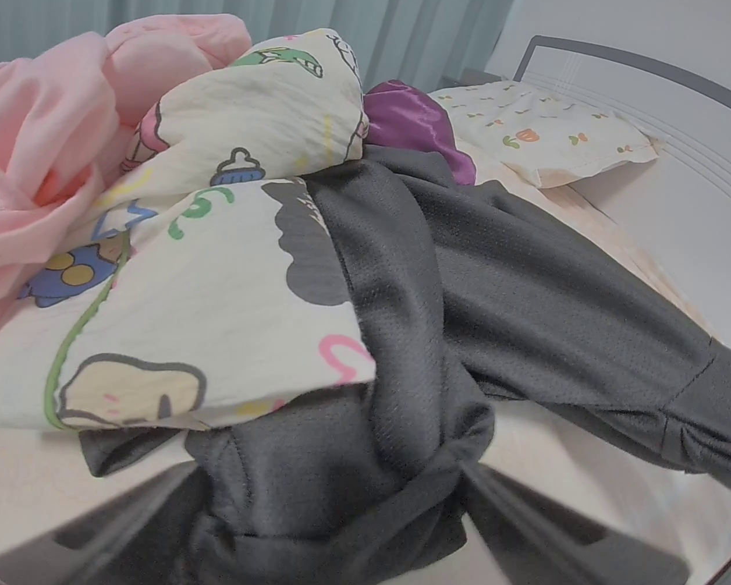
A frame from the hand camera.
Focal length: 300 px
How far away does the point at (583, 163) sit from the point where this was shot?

52.8 cm.

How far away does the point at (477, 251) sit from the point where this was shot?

13.5 cm.

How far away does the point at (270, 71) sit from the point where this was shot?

9.9 cm.

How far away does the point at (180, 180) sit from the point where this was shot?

8.2 cm.

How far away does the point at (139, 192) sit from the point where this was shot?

7.7 cm.

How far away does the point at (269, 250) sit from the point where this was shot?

7.7 cm.

